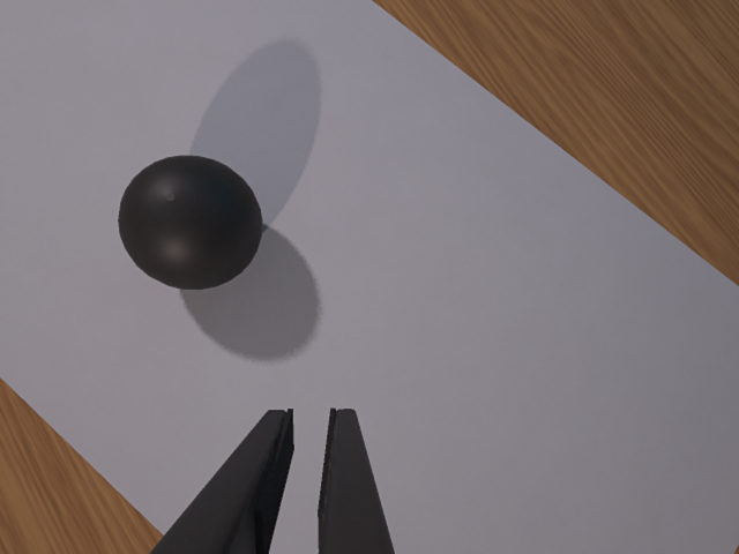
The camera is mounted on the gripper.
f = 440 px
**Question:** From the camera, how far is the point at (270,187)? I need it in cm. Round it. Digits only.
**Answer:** 26

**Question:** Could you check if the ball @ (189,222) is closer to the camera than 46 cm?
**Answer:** yes

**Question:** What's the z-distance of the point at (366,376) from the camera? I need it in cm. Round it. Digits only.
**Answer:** 24

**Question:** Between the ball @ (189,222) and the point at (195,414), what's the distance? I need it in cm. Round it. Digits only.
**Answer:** 11

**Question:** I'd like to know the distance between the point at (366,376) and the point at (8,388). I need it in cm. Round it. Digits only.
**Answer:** 19

